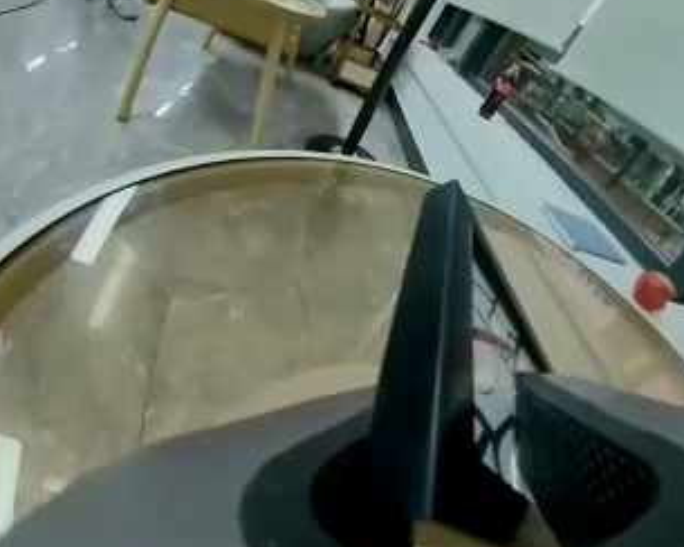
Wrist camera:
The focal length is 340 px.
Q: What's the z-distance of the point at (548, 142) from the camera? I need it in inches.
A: 40.3 inches
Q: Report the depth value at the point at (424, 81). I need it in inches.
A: 57.8 inches
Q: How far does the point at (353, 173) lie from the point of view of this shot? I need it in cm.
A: 31.9 centimetres
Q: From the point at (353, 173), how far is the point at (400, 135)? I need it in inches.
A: 58.1 inches
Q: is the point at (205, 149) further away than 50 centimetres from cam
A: Yep
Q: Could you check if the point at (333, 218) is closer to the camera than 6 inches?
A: Nope
